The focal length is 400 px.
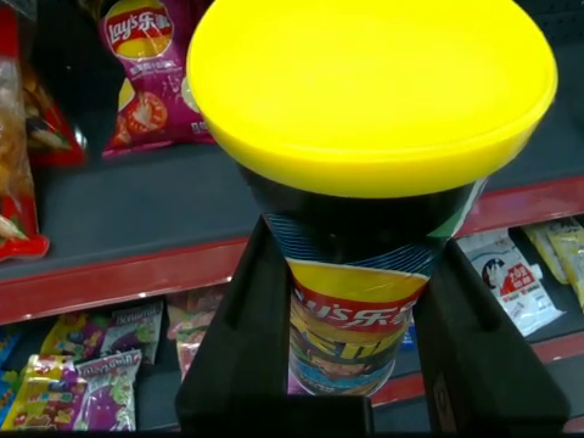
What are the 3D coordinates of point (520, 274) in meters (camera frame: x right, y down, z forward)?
(0.445, 0.108, 0.737)

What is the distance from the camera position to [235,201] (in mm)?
399

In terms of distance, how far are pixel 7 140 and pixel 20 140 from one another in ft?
0.05

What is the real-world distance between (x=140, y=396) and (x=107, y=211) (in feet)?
1.38

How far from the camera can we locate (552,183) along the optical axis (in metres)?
0.37

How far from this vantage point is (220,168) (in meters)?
0.44

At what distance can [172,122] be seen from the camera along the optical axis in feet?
1.51

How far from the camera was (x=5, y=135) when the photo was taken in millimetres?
396

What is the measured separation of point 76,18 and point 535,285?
850 mm

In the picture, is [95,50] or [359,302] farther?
[95,50]

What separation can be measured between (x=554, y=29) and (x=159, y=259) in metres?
0.67

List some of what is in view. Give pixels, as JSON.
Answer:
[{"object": "green chip can", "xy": [372, 99]}]

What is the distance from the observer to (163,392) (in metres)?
0.68

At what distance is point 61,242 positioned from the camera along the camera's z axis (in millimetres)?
378

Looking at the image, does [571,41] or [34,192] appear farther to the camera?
[571,41]

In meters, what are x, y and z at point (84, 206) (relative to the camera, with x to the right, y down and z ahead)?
(-0.210, -0.012, 0.418)

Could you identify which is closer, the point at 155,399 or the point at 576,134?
the point at 576,134

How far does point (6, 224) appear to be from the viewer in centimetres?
36.2
